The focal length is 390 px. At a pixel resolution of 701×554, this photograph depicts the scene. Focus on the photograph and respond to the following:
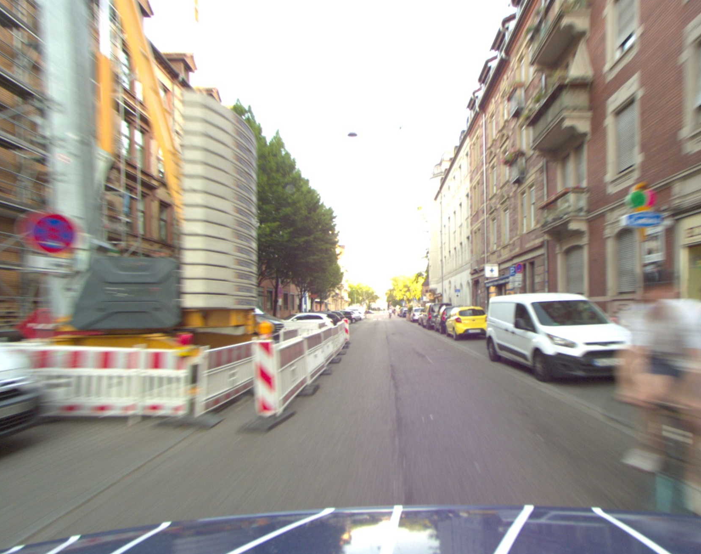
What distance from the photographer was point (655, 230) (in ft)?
28.9

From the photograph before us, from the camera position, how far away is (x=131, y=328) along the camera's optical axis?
26.2 ft

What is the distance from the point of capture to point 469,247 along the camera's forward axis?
3245 cm

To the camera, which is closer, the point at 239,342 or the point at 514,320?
the point at 514,320

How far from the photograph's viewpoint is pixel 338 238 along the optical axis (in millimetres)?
35453

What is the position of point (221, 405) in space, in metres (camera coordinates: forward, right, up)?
(6.32, -2.00, -2.07)

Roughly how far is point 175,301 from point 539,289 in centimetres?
1451

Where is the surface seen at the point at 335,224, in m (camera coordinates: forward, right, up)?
(28.99, -0.83, 3.69)

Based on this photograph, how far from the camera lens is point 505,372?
886 cm

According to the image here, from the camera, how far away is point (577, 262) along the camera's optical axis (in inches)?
538

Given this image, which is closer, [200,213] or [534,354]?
[534,354]

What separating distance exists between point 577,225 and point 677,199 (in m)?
4.13

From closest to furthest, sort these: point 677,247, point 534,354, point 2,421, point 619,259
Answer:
point 2,421 < point 534,354 < point 677,247 < point 619,259

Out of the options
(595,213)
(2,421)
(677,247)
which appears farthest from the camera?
(595,213)

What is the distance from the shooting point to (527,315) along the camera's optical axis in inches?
304

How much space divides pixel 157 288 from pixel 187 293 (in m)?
0.86

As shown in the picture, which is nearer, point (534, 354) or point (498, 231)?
point (534, 354)

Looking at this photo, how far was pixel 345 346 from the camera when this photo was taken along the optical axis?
16.5 metres

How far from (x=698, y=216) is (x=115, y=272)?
12.2 metres

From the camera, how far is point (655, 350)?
7.46 feet

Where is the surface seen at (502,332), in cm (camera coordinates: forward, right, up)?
(903, 378, -138)

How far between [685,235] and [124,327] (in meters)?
12.2

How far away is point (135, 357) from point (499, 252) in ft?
67.1
